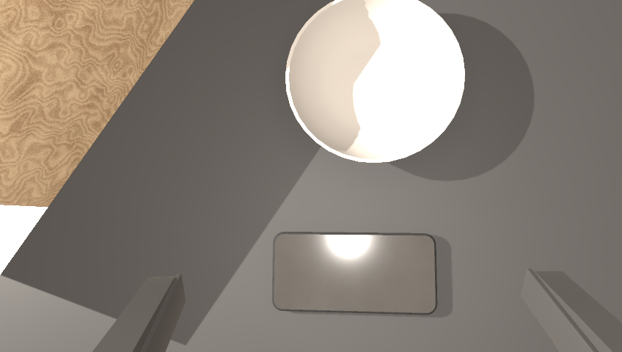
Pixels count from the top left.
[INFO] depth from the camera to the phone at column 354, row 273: 36.4 centimeters.
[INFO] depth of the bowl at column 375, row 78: 38.6 centimeters.
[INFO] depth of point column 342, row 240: 36.8 centimeters.
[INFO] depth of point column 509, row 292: 36.0 centimeters.
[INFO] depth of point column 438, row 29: 36.0 centimeters.
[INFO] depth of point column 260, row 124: 39.4 centimeters.
